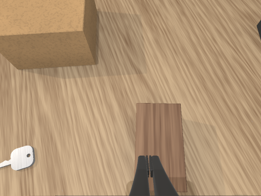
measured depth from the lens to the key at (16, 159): 197 mm
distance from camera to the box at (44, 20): 206 mm
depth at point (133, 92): 231 mm
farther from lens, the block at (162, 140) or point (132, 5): point (132, 5)
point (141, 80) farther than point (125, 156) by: 41 mm
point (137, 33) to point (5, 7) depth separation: 56 mm
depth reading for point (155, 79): 238 mm
